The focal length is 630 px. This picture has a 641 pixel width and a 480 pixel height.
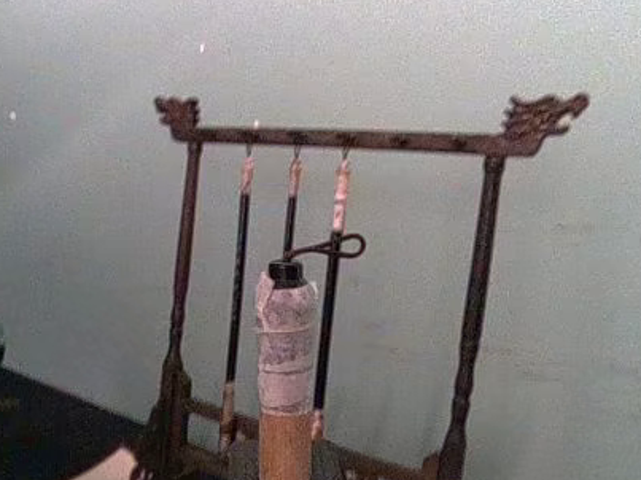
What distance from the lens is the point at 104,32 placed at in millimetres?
760

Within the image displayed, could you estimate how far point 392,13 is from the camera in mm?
568

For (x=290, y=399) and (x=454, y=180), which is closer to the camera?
(x=290, y=399)

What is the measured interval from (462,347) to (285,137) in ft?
0.65

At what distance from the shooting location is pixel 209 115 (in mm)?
679

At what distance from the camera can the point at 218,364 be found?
2.246ft

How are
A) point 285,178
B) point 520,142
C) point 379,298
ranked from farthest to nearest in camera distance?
point 285,178
point 379,298
point 520,142

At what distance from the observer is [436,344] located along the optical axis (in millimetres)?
559

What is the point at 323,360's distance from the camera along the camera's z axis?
1.521 ft

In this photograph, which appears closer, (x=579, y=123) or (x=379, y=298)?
(x=579, y=123)

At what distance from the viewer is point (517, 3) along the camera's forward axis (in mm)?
517

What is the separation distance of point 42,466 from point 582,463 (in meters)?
0.50

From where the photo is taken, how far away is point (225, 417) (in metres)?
0.50

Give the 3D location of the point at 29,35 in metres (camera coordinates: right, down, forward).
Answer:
(-0.404, -0.285, 0.837)

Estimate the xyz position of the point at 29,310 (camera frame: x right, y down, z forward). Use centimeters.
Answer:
(-42.1, 10.2, 86.3)

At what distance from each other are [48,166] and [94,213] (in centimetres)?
11.4

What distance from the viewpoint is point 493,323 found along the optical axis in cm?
53.3

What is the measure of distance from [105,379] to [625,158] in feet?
2.07

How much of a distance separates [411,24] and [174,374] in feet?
1.21

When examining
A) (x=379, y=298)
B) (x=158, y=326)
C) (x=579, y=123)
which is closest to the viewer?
(x=579, y=123)

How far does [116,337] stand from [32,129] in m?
0.32

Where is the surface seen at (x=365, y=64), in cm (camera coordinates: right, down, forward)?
(3.9, -16.0, 58.3)

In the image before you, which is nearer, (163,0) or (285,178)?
(285,178)
